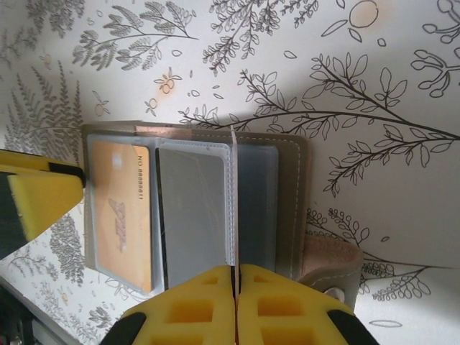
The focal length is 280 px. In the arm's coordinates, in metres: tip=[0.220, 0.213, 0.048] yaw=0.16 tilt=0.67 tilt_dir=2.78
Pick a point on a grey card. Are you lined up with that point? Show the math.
Grey card: pixel (194, 208)
Where the gripper would land, going straight down: (276, 248)
Gap right in the image ≈ -0.036 m
Gap up in the image ≈ 0.015 m
Image right, in the arm's axes = (cos(yaw), sin(yaw)) = (cos(0.16), sin(0.16)) = (0.987, 0.159)
Image up, in the arm's axes = (-sin(yaw), cos(yaw)) = (-0.159, 0.987)
Move = gap right × image right + gap up × image up = -0.036 × (0.987, 0.159) + 0.015 × (-0.159, 0.987) = (-0.038, 0.009) m
Target = tip + move = (0.220, 0.213) + (-0.038, 0.009) = (0.182, 0.222) m
Length of the move = √((-0.038)² + 0.009²) = 0.039 m
Lined up (within 0.02 m)? 0.039 ≥ 0.02, so no
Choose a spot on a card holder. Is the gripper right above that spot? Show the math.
Card holder: pixel (287, 194)
Where the gripper would land, going straight down: (276, 248)
Gap right in the image ≈ 0.005 m
Gap up in the image ≈ 0.024 m
Image right, in the arm's axes = (cos(yaw), sin(yaw)) = (cos(0.16), sin(0.16)) = (0.987, 0.159)
Image up, in the arm's axes = (-sin(yaw), cos(yaw)) = (-0.159, 0.987)
Move = gap right × image right + gap up × image up = 0.005 × (0.987, 0.159) + 0.024 × (-0.159, 0.987) = (0.001, 0.024) m
Target = tip + move = (0.220, 0.213) + (0.001, 0.024) = (0.221, 0.237) m
Length of the move = √(0.001² + 0.024²) = 0.024 m
Lined up (within 0.02 m)? 0.024 ≥ 0.02, so no
